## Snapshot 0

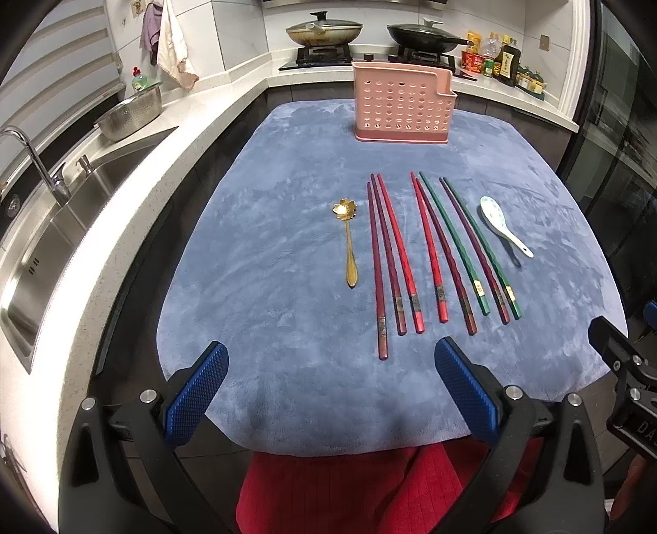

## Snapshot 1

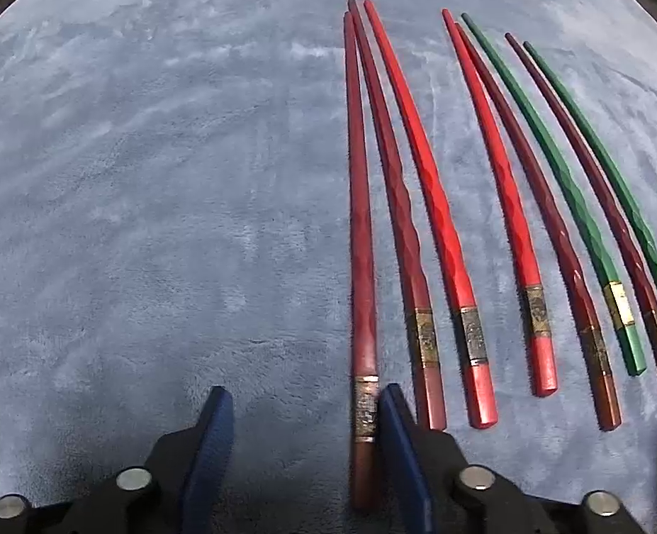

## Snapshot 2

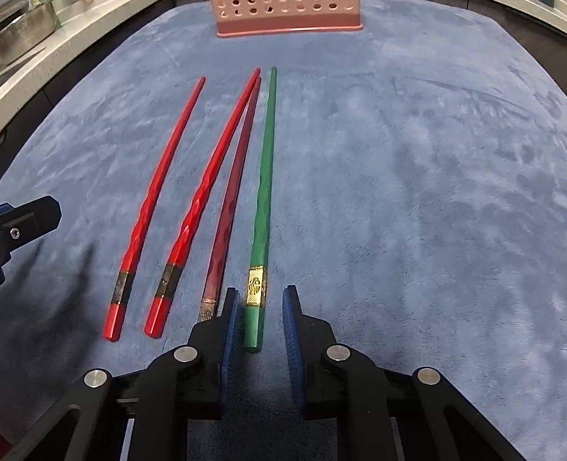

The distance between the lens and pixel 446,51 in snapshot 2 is 0.258 metres.
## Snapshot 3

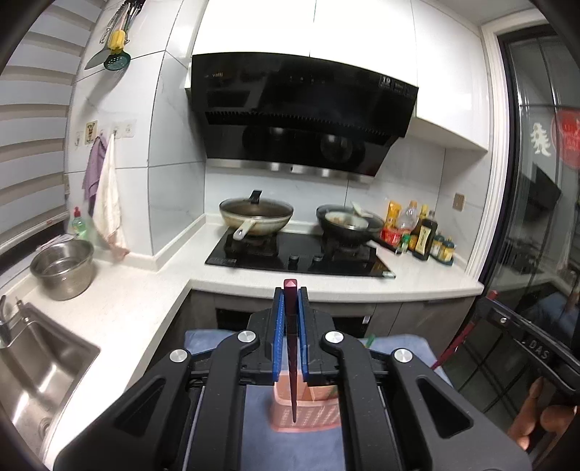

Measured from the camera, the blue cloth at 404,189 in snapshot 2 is 0.163 metres away.
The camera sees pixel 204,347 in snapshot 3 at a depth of 0.487 metres.
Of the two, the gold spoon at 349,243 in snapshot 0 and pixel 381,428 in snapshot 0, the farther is the gold spoon at 349,243 in snapshot 0.
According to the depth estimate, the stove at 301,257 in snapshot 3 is 0.929 metres from the camera.
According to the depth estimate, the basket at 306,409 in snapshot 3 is 0.269 metres from the camera.
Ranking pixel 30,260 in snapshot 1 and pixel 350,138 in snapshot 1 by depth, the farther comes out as pixel 350,138 in snapshot 1.
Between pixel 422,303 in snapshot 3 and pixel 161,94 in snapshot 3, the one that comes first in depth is pixel 161,94 in snapshot 3.
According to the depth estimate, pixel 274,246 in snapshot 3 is 0.977 metres from the camera.
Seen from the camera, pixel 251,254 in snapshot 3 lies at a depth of 0.904 metres.
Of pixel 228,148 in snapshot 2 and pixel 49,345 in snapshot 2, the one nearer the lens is pixel 49,345 in snapshot 2.
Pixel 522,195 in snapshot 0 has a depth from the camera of 0.329 metres.
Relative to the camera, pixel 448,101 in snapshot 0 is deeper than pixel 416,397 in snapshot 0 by 0.155 metres.
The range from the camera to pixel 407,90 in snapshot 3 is 0.652 metres.
